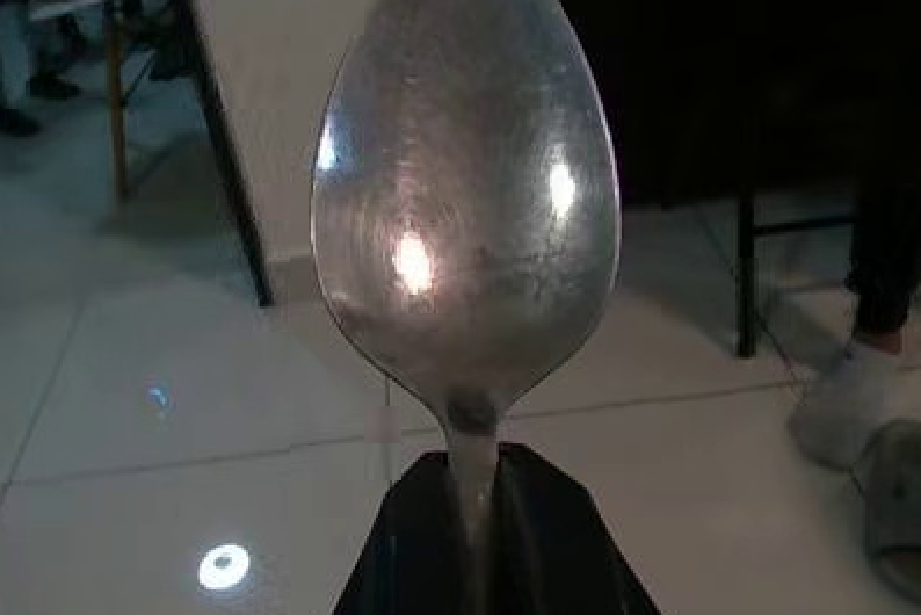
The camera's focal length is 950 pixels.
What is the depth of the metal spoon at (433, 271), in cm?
11.8
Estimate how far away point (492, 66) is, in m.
0.12
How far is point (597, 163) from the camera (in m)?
0.11
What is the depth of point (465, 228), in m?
0.11
